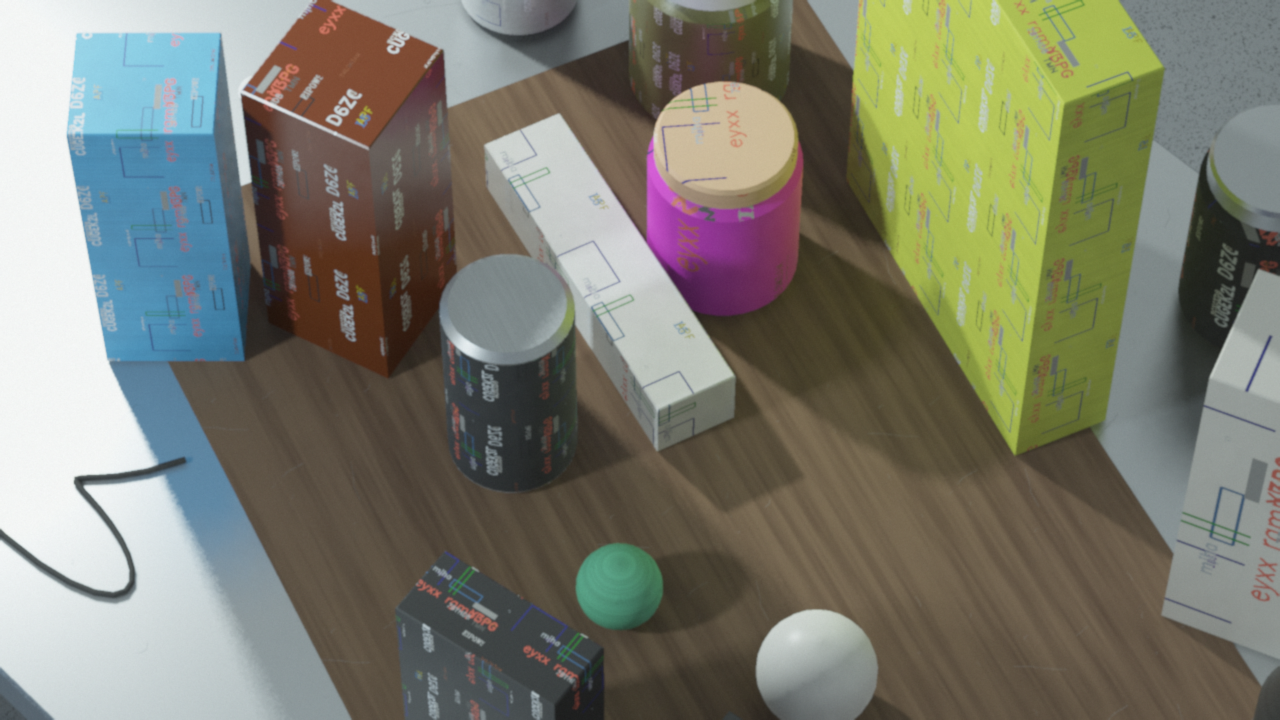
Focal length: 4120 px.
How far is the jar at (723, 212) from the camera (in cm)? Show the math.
Real size ~ 12.3 cm
Edges: (721, 314), (727, 82)
Size in the image = sqrt((727 - 721)**2 + (314 - 82)**2) = 232 px
Depth = focal length * real size / size in the image = 4120 * 12.3 / 232 = 218.4 cm
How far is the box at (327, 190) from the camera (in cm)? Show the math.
Real size ~ 10.2 cm
Edges: (253, 195), (451, 183)
Size in the image = sqrt((451 - 253)**2 + (195 - 183)**2) = 198 px
Depth = focal length * real size / size in the image = 4120 * 10.2 / 198 = 212.2 cm
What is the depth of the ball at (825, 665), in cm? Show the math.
Real size ~ 5.7 cm
Edges: (757, 665), (876, 665)
Size in the image = 876 - 757 = 119 px
Depth = focal length * real size / size in the image = 4120 * 5.7 / 119 = 197.3 cm
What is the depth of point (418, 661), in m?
1.884
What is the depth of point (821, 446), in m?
2.103
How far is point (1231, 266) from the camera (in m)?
2.075
